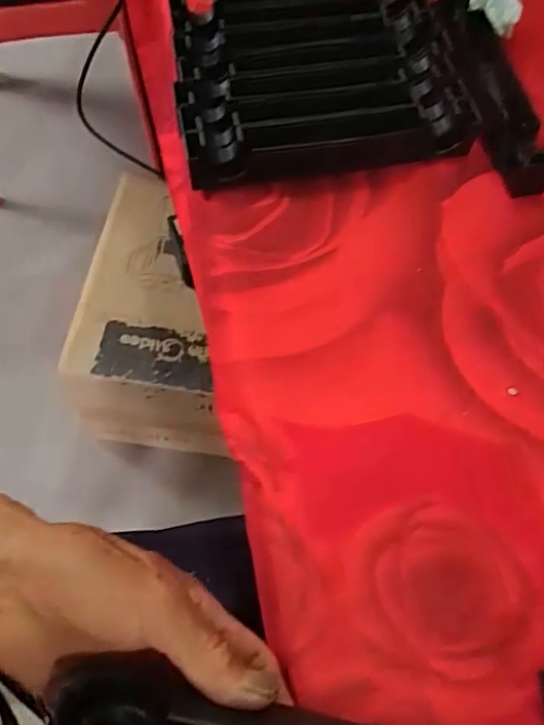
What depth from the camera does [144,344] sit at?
71.2 centimetres

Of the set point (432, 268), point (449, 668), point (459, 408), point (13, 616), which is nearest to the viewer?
point (13, 616)

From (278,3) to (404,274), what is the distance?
255 mm

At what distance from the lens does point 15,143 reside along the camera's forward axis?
1242mm

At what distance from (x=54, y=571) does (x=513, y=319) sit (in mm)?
291

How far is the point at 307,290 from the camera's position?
378 mm

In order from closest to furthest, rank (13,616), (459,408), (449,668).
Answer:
(13,616) < (449,668) < (459,408)

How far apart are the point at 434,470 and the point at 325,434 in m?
0.060

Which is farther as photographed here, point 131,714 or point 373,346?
point 373,346

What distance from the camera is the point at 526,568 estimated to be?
29.2 cm

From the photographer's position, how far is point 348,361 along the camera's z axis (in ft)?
1.163

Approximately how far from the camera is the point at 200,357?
2.350ft

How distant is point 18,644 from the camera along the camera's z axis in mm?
235

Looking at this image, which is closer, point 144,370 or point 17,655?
point 17,655

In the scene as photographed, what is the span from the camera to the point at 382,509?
0.301 metres

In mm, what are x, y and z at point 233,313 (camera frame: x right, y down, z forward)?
(-24, -30, 373)

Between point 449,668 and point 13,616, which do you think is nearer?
point 13,616

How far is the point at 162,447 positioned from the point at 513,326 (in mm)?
583

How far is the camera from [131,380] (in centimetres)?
68.6

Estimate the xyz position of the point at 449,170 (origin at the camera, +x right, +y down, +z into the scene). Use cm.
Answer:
(12.7, -13.8, 43.3)

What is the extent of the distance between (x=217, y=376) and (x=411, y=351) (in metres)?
0.117

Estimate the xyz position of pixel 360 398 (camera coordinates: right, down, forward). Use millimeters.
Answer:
(50, 21, 341)

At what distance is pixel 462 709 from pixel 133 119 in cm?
117.4
